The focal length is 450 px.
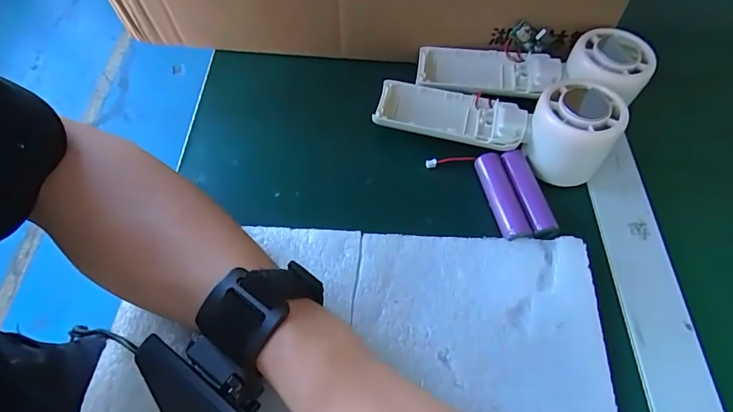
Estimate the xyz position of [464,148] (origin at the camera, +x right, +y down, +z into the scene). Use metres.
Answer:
(0.071, -0.042, 0.326)

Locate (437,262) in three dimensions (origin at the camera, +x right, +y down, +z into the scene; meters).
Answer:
(0.045, 0.035, 0.281)

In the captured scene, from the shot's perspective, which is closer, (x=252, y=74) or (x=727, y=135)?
(x=252, y=74)

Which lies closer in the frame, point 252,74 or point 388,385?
point 388,385

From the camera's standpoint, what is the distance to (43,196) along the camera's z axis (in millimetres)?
247

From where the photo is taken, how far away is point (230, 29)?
368 millimetres

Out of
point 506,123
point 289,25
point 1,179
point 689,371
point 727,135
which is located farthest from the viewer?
point 727,135

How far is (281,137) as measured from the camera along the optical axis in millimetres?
396

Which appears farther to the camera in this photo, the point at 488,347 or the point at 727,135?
the point at 727,135

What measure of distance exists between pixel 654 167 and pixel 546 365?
0.471 m

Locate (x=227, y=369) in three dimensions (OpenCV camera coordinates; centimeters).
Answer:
(-6.5, 7.7, 21.0)

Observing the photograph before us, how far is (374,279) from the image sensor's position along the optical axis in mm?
273

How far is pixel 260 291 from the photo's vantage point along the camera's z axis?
20.3cm

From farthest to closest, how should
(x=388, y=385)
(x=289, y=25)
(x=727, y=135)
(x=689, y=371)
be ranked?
(x=727, y=135)
(x=289, y=25)
(x=689, y=371)
(x=388, y=385)

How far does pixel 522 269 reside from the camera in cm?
27.4

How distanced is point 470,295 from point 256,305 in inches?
5.21

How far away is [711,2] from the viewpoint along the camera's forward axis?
517mm

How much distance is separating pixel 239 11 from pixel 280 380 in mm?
287

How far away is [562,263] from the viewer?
27.4 centimetres

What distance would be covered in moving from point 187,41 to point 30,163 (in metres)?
0.191

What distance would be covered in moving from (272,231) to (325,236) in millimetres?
35

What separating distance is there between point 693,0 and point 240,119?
53.4 centimetres

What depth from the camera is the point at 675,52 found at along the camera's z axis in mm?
536
